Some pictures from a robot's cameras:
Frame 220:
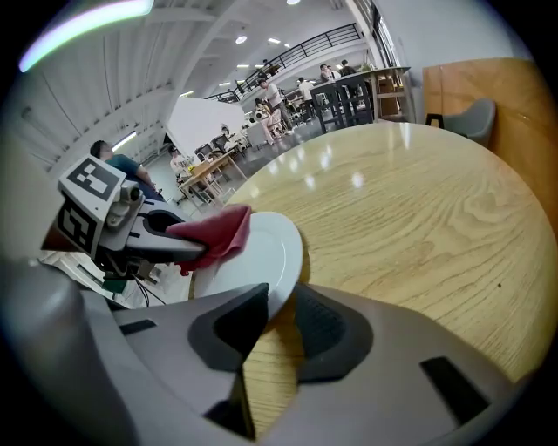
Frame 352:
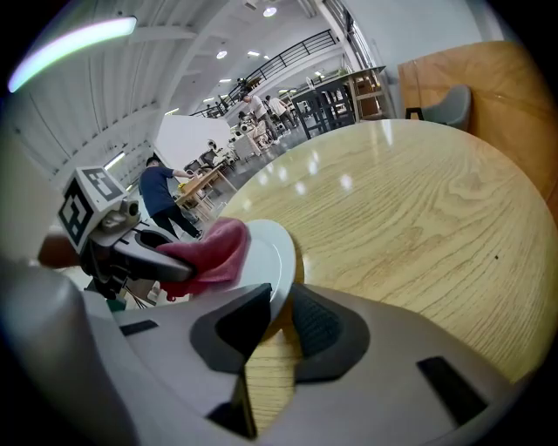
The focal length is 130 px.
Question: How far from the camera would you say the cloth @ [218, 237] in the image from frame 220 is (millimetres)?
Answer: Approximately 179 mm.

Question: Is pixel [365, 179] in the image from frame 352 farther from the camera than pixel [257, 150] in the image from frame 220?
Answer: No.

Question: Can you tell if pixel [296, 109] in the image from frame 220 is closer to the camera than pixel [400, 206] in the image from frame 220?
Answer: No.

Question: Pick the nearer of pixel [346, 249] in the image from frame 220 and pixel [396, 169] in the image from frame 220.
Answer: Pixel [346, 249] in the image from frame 220.

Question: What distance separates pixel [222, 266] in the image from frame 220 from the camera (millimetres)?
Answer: Approximately 170 mm.

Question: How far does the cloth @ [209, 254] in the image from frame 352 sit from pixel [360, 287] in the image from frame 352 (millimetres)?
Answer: Approximately 178 mm.

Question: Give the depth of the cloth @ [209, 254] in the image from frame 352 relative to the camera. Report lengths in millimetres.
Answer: Approximately 165 mm.

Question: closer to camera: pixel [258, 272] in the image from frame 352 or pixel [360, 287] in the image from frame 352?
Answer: Pixel [360, 287] in the image from frame 352.

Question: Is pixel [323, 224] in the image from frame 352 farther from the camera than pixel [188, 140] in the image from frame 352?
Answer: No.

